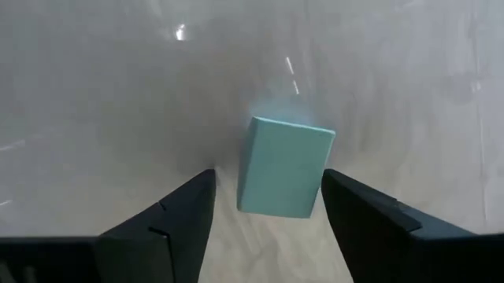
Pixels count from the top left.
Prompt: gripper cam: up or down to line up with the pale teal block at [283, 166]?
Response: Up.

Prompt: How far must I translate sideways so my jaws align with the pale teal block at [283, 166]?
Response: Right by 0.2 cm.

